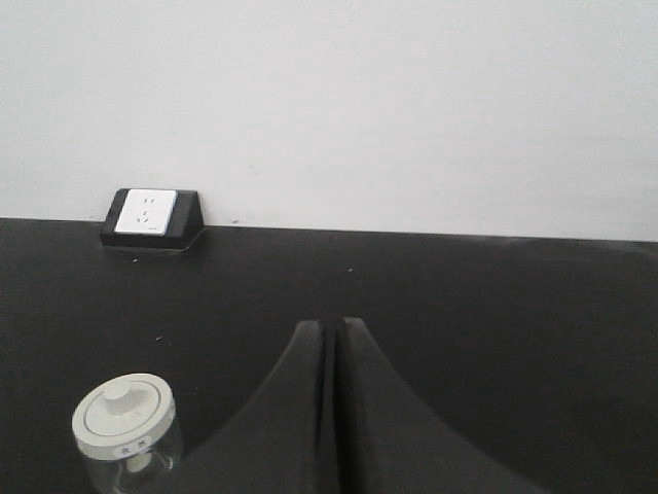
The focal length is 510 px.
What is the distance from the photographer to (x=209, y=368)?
0.59 meters

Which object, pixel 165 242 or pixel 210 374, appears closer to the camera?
pixel 210 374

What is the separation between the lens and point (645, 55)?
0.70m

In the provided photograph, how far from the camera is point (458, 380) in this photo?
0.56 meters

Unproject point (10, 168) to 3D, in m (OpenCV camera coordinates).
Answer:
(-0.582, -0.116, 0.924)

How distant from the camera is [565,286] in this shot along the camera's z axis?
0.72 meters

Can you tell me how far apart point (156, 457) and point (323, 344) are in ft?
1.26

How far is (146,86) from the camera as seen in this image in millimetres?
814

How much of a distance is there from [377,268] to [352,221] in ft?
0.45

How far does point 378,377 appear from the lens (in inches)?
3.63

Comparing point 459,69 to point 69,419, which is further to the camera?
point 459,69

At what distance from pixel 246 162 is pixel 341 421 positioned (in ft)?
2.59

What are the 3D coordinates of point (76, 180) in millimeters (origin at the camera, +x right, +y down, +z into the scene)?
(-460, -92, 918)

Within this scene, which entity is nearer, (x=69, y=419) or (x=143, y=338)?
(x=69, y=419)

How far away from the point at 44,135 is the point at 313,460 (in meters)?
0.97

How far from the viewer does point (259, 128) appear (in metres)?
0.82

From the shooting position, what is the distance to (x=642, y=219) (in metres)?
0.82

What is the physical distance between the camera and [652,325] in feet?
2.11

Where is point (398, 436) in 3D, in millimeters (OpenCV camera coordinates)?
(10, 29, 73)

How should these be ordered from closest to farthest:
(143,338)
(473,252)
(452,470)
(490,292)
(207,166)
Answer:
1. (452,470)
2. (143,338)
3. (490,292)
4. (473,252)
5. (207,166)

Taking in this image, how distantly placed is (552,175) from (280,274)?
456mm

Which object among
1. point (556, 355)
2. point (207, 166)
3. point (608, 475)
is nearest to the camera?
point (608, 475)

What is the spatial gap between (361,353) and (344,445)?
0.02m
